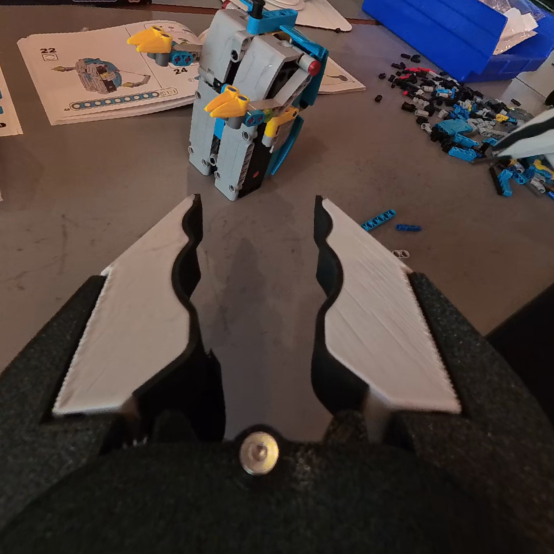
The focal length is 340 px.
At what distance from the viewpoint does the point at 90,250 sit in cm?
20.5

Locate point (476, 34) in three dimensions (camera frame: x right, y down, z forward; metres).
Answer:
(0.302, -0.372, 0.485)

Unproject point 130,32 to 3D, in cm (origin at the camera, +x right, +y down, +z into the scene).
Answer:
(-15.0, -25.2, 31.2)

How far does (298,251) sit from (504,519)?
20.9 cm

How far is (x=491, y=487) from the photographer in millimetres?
58

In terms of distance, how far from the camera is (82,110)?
256 millimetres

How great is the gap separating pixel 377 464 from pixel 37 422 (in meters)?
0.056

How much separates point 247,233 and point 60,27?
1.010 ft

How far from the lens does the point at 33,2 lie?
0.314 meters

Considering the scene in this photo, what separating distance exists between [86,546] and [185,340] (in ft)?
0.115

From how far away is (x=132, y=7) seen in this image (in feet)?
1.224

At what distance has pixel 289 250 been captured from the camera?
250 mm

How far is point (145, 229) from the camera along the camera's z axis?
0.732 ft

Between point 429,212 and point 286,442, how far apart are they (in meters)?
0.315

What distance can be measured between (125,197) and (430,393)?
22.6cm

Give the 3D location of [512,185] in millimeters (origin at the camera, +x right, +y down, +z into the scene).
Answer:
(272, -111, 396)

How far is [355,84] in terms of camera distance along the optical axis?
1.377ft

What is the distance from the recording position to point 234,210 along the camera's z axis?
25.5 cm
